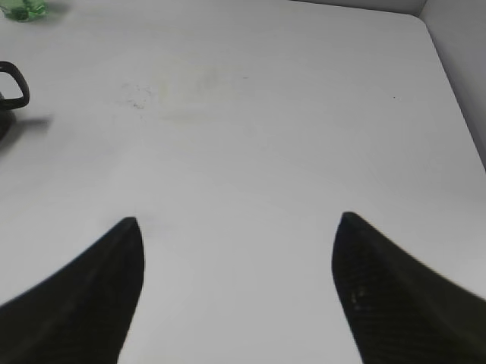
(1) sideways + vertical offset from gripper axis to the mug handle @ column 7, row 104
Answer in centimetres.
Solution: It's 23.0cm left and 2.5cm down in the gripper's frame.
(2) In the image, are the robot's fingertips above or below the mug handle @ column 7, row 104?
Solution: In the image, the robot's fingertips are below the mug handle @ column 7, row 104.
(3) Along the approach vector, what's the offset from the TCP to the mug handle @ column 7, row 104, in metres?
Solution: 0.279m in the pointing direction.
